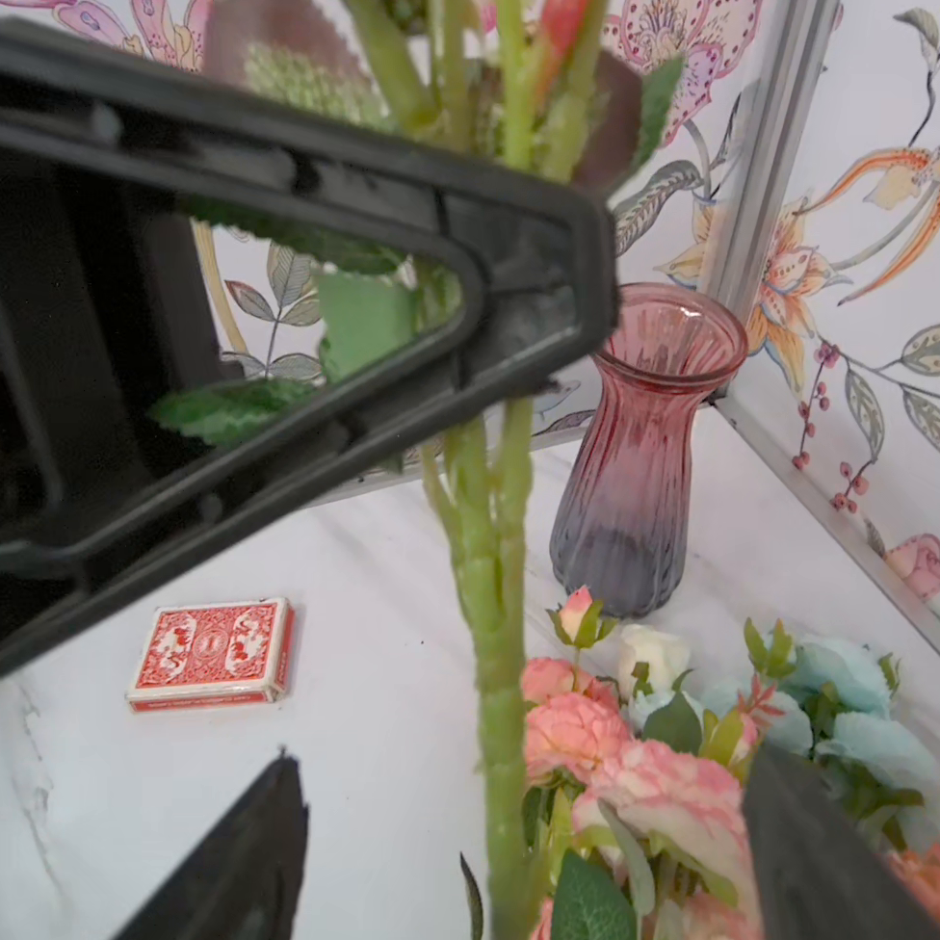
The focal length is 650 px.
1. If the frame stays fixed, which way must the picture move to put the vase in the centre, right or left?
left
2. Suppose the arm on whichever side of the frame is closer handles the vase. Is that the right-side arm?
yes
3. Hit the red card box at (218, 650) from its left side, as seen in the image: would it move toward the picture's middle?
yes
